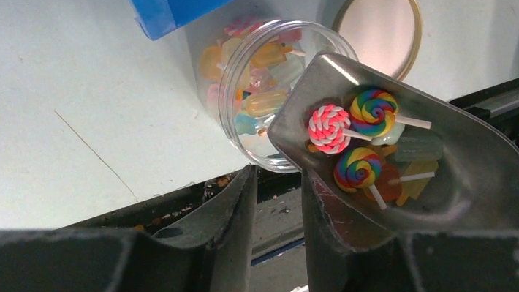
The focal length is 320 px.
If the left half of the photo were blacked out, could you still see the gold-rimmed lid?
yes
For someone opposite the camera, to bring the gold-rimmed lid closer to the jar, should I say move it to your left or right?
right
